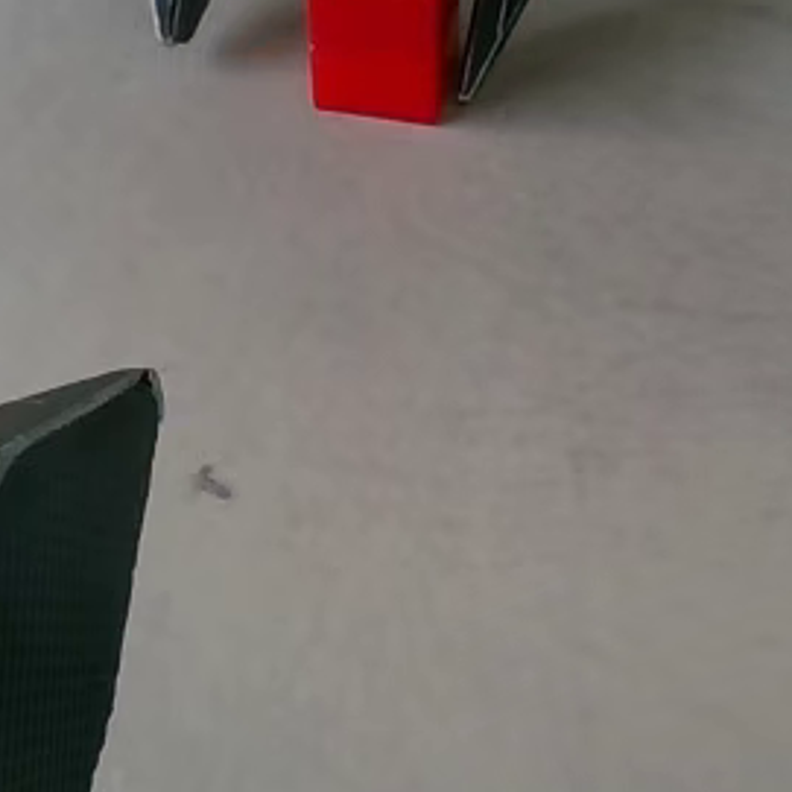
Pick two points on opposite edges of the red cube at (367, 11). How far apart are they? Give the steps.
True size ≈ 3.3 cm
Opposite edges: (308, 7), (454, 19)
Size in pixels = √((454 − 308)² + (19 − 7)²) = 146 px
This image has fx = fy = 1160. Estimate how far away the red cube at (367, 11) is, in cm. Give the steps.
Distance = focal length × true size / size in pixels = 1160 × 3.3 / 146 = 26.2 cm
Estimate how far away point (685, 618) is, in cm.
18.8
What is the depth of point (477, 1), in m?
0.275
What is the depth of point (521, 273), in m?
0.240
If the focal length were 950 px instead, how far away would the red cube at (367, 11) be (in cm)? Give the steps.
Distance = focal length × true size / size in pixels = 950 × 3.3 / 146 = 21.5 cm
